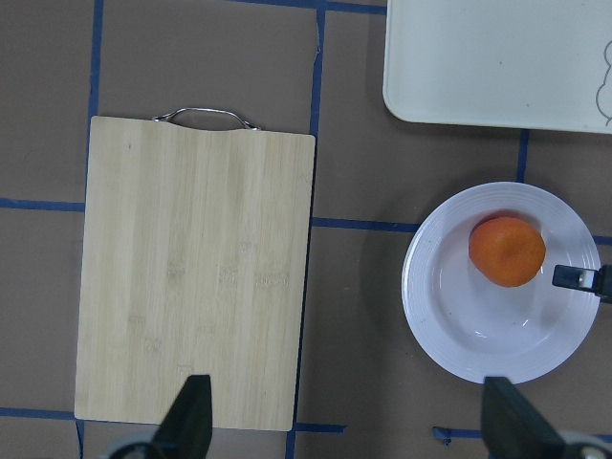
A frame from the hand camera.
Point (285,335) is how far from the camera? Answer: It's about 49.5 cm away.
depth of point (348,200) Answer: It's 50.4 cm away.
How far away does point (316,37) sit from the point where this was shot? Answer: Point (316,37) sits about 49.1 cm away.
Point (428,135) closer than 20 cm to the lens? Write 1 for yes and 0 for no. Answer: 0
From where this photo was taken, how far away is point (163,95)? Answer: Maybe 48.7 cm.
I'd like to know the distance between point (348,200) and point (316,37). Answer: Around 18.4 cm.
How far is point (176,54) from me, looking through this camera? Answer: Around 48.5 cm.
